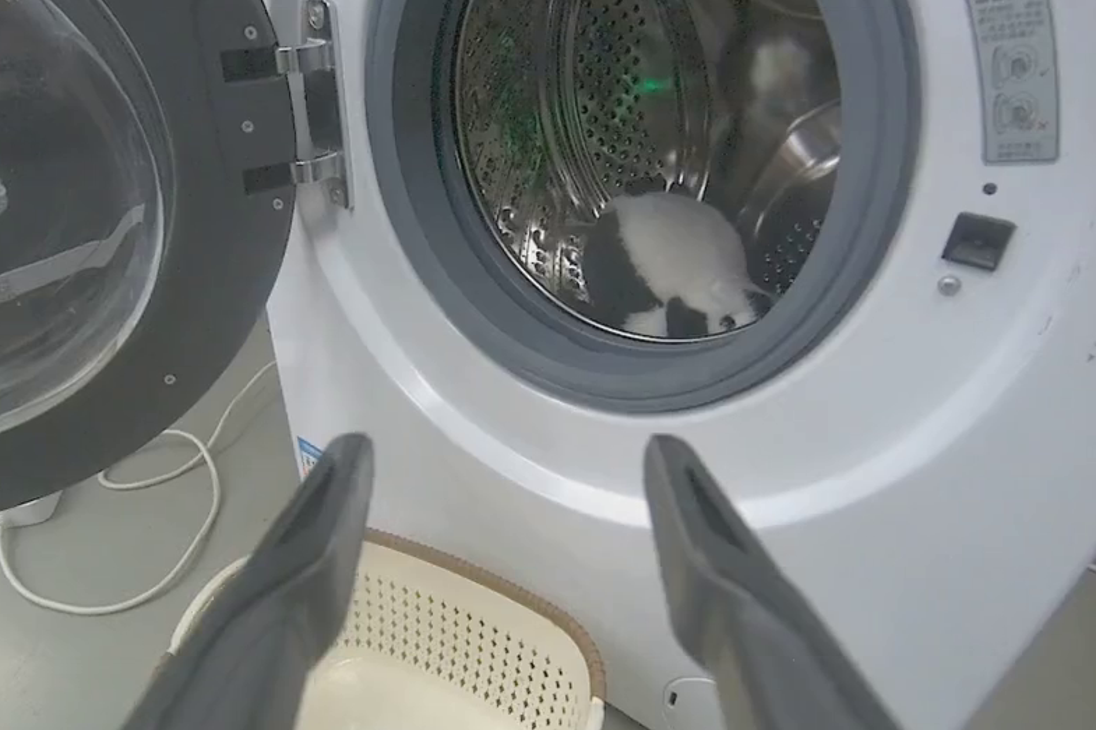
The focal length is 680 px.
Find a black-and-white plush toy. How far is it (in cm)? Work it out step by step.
Location: (663, 258)
Opposite edges: (581, 264), (744, 264)
Size in pixels = 744 - 581 = 163 px
Real size ~ 14.8 cm
Depth = focal length * real size / size in pixels = 680 * 14.8 / 163 = 61.7 cm
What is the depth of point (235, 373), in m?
1.088
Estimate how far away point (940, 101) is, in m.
0.277
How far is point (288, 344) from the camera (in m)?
0.639
